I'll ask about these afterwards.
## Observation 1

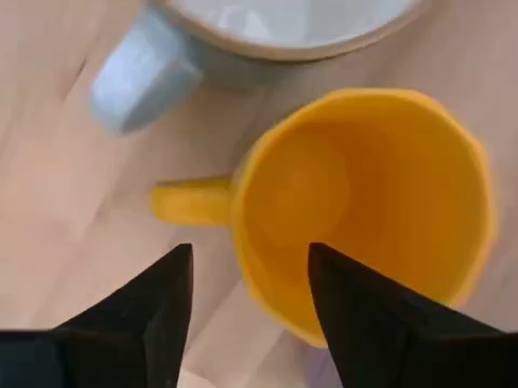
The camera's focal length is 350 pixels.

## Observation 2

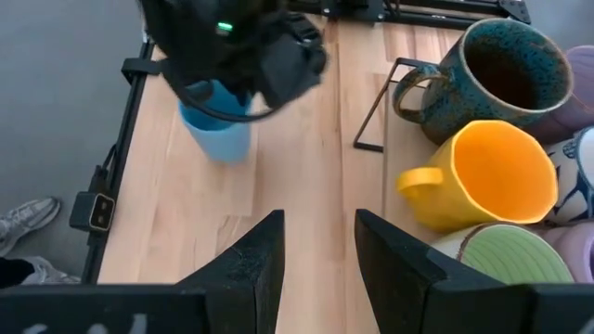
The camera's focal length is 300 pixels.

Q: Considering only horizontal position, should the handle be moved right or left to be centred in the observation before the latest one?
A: right
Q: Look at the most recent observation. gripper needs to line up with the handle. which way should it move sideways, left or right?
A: right
